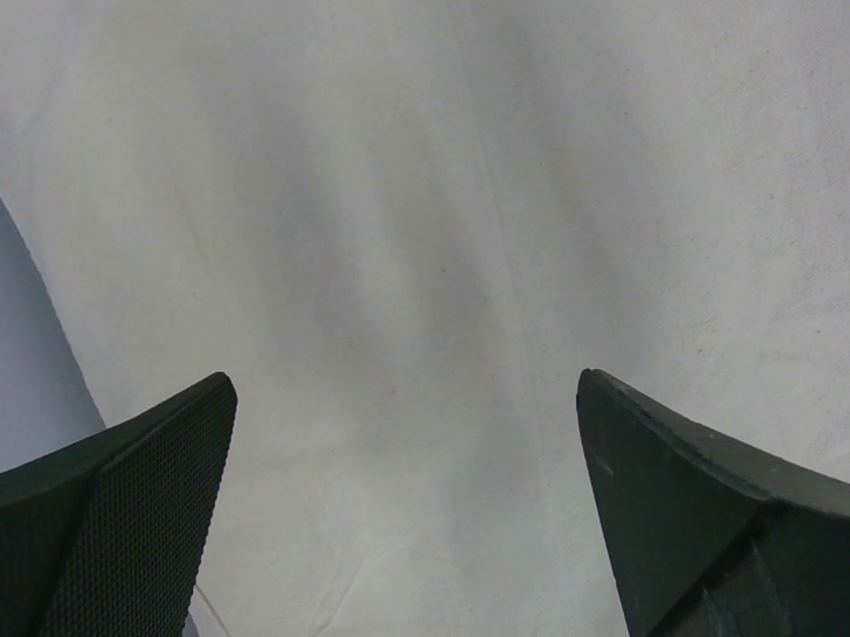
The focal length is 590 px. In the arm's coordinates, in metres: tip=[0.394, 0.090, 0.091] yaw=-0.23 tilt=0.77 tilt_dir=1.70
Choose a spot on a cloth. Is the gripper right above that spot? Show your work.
Cloth: at (393, 196)
Going straight down, the gripper lands at: (467, 332)
Gap right in the image ≈ -0.028 m
Gap up in the image ≈ 0.049 m
Image right, in the arm's axes = (cos(yaw), sin(yaw)) = (cos(-0.23), sin(-0.23)) = (0.974, -0.228)
Image up, in the arm's axes = (-sin(yaw), cos(yaw)) = (0.228, 0.974)
Move = gap right * image right + gap up * image up = -0.028 * (0.974, -0.228) + 0.049 * (0.228, 0.974) = (-0.016, 0.054) m
New position = tip + move = (0.394, 0.090) + (-0.016, 0.054) = (0.378, 0.144) m
Length of the move = sqrt((-0.016)^2 + 0.054^2) = 0.056 m
Lined up (within 0.02 m)? 0.056 >= 0.02, so no
